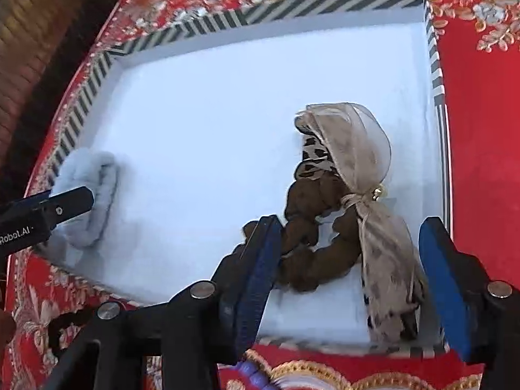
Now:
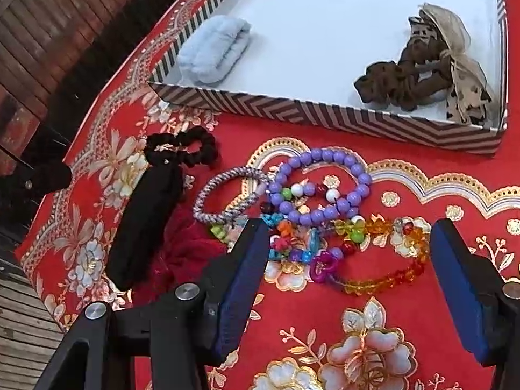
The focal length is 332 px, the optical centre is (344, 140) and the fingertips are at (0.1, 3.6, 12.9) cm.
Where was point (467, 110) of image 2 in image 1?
[388, 317]
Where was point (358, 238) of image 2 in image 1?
out of view
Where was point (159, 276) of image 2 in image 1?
out of view
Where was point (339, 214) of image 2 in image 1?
out of view
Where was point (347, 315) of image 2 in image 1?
out of view
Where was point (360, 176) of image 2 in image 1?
out of view
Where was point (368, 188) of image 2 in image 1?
out of view
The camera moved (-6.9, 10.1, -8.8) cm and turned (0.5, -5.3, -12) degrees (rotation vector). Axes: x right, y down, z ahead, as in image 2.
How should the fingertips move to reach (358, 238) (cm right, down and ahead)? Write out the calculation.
Match in image 1: out of view, so can't triangulate
Estimated depth ≈ 20.7 cm
Right of the camera ≈ 0.9 cm
Down from the camera ≈ 6.3 cm
Offset = (right, down, depth) - fingertips = (0.9, 6.3, 20.7) - (0.1, 3.6, 12.9) = (0.8, 2.7, 7.8) cm
Between the fingers? no
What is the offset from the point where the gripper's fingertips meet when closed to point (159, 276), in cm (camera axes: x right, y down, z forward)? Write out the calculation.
Match in image 1: out of view, so can't triangulate
Estimated depth ≈ 20.6 cm
Right of the camera ≈ -13.9 cm
Down from the camera ≈ 10.2 cm
Offset = (right, down, depth) - fingertips = (-13.9, 10.2, 20.6) - (0.1, 3.6, 12.9) = (-14.0, 6.6, 7.7) cm
Between the fingers? no
